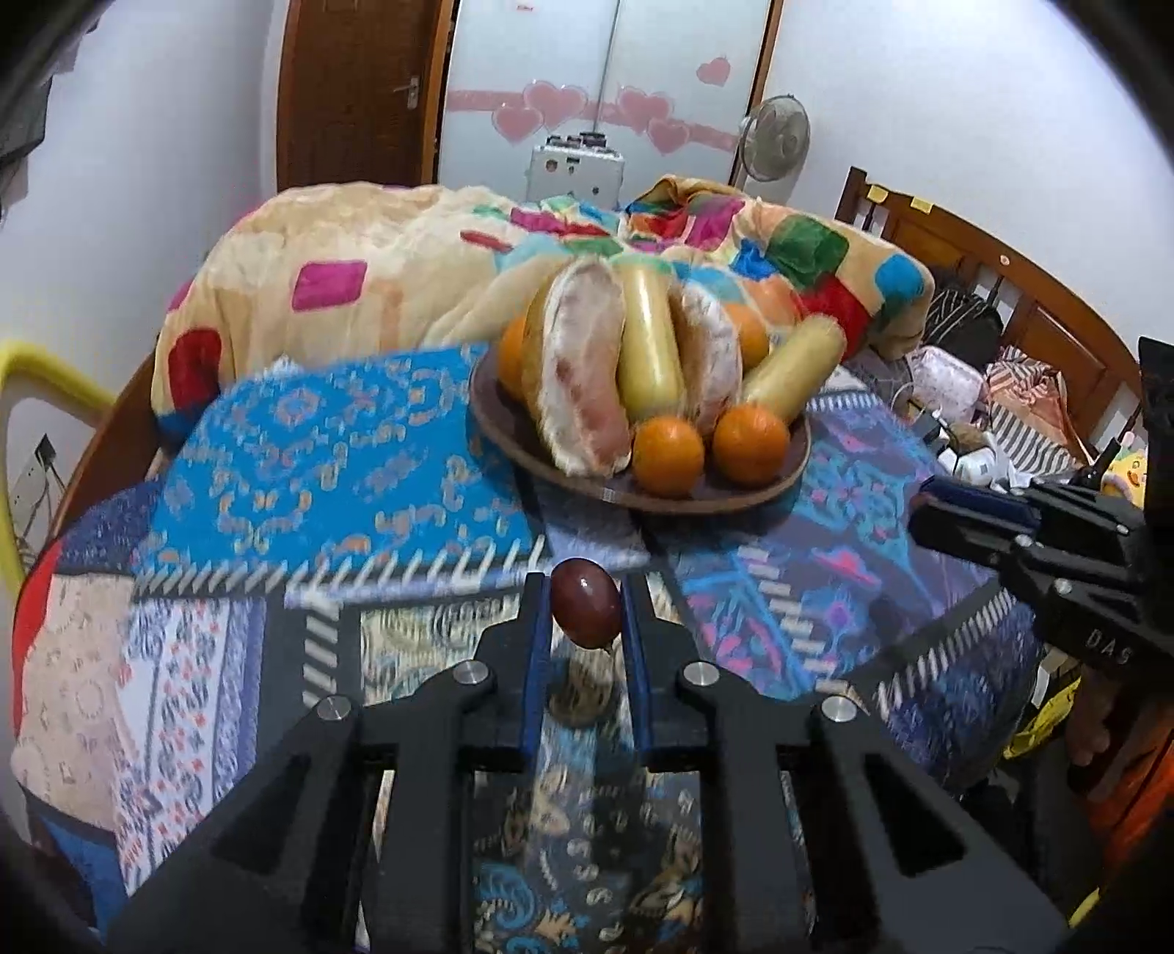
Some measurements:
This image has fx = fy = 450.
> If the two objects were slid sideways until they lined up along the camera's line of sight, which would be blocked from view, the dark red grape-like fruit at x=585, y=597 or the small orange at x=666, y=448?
the small orange
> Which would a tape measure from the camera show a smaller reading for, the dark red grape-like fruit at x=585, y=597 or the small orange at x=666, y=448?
the dark red grape-like fruit
